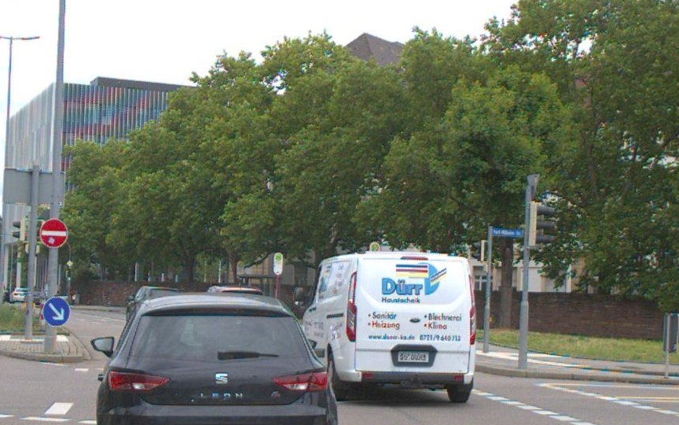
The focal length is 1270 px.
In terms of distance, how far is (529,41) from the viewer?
76.6m

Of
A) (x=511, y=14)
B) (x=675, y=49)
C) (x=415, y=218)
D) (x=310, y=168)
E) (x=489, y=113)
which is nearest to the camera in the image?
(x=489, y=113)

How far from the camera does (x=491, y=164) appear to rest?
166 ft

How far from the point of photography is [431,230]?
70868 millimetres

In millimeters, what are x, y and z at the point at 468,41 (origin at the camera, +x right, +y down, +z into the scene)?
(7290, -9236, 73688)

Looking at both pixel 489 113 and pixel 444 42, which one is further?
pixel 444 42

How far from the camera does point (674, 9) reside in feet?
210

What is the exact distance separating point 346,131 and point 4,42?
77.1 ft

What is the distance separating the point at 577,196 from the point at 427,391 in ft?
182

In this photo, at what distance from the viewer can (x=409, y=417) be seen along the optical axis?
15.9 meters

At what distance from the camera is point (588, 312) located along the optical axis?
69.8 metres

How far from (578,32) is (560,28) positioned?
2918 millimetres

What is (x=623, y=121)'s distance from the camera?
64.2 m

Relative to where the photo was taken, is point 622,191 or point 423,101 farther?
point 423,101

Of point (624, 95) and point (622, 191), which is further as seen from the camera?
point (622, 191)

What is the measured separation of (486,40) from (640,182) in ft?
45.1

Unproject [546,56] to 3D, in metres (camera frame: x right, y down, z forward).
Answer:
(10.81, -7.79, 68.39)

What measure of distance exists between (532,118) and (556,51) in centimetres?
1328

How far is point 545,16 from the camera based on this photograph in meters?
67.3

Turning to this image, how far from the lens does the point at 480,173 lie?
5030 centimetres

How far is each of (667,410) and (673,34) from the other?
155ft

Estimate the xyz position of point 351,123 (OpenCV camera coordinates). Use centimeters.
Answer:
(68, -503, 7584)

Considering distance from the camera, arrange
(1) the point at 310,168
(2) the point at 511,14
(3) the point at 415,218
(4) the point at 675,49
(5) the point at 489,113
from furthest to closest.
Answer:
(1) the point at 310,168 > (3) the point at 415,218 > (2) the point at 511,14 > (4) the point at 675,49 > (5) the point at 489,113
